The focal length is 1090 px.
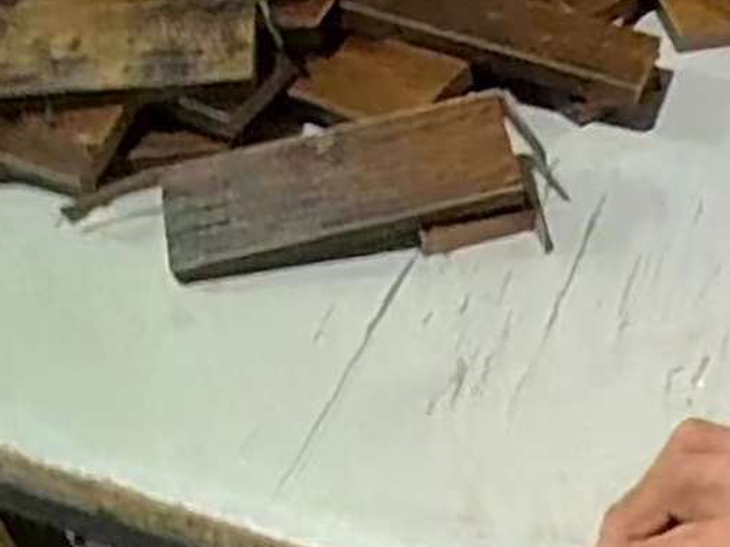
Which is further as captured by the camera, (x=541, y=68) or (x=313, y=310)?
(x=541, y=68)

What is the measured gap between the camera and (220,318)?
1.752 feet

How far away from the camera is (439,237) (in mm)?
538

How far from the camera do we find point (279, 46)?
1.985 feet

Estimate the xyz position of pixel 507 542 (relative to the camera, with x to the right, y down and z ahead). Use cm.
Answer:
(5.6, 10.5, 42.7)

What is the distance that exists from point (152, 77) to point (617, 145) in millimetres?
252

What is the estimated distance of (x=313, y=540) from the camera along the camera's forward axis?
1.433 ft

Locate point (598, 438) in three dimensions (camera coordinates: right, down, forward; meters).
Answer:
(0.098, 0.069, 0.455)

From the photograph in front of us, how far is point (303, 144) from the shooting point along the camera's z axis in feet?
1.801

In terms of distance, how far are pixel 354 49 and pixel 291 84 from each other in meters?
0.041

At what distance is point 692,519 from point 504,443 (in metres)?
0.103

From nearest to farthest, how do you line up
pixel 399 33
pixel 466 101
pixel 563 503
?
1. pixel 563 503
2. pixel 466 101
3. pixel 399 33

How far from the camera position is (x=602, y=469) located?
0.443 metres

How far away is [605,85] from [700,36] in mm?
107

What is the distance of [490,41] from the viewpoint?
0.591 metres

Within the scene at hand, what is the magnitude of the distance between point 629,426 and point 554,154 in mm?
185

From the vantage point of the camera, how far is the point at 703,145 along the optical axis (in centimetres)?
59.3

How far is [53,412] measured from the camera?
49.6 centimetres

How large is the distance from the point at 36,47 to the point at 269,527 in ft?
1.001

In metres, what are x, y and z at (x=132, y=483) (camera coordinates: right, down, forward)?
(-0.097, 0.088, 0.467)

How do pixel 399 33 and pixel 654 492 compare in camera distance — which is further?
pixel 399 33

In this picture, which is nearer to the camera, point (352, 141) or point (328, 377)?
point (328, 377)

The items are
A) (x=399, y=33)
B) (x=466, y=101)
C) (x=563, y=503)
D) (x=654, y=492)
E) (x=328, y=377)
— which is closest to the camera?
(x=654, y=492)
